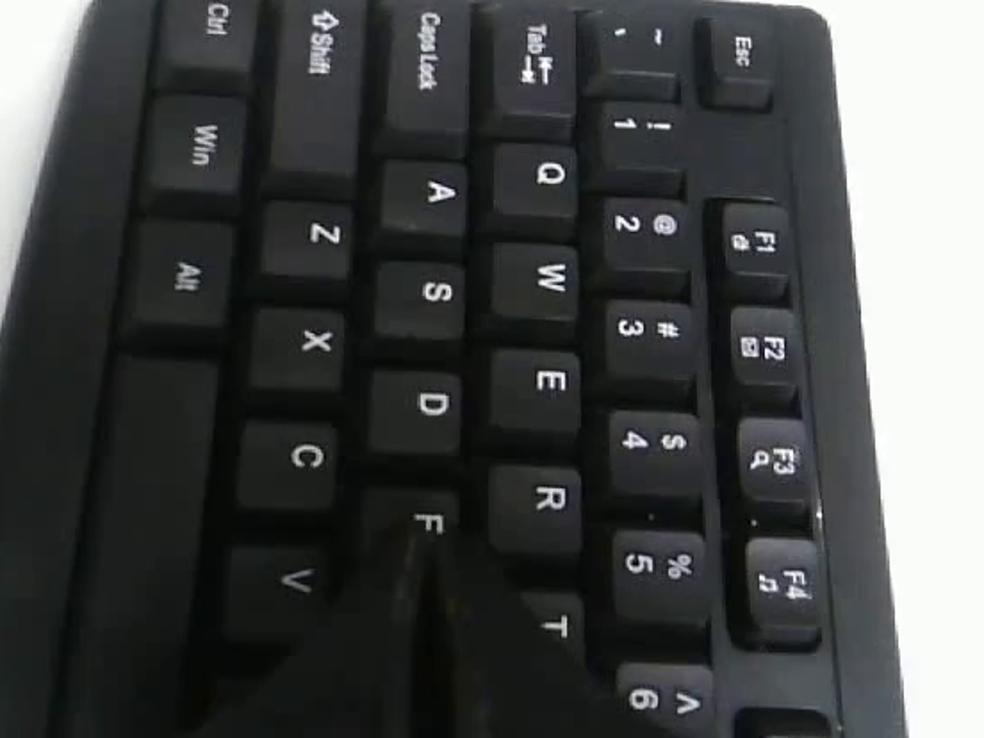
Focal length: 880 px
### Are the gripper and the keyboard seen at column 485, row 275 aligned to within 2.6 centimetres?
nope

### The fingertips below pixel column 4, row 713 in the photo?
nope

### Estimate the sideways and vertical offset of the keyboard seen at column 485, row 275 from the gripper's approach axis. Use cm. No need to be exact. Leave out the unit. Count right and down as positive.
1, -4

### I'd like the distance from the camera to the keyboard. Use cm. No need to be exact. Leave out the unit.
15

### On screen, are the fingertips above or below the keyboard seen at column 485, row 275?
below

